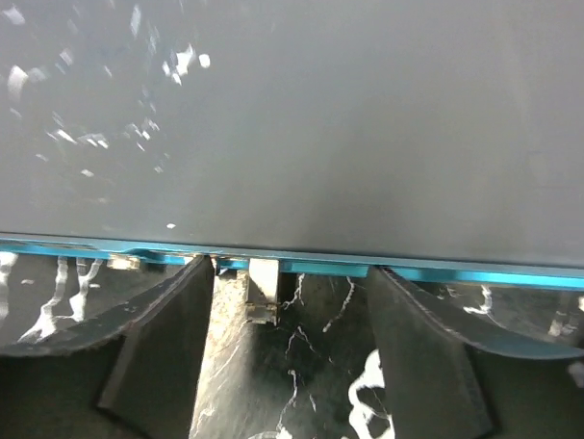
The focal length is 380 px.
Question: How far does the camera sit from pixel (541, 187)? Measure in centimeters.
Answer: Roughly 12.7 cm.

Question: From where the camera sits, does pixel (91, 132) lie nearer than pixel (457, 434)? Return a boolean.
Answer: False

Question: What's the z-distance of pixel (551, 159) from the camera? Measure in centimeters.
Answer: Roughly 12.8 cm.

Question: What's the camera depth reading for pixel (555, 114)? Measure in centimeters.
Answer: Roughly 13.1 cm.

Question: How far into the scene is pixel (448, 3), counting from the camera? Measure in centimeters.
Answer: Roughly 14.7 cm.

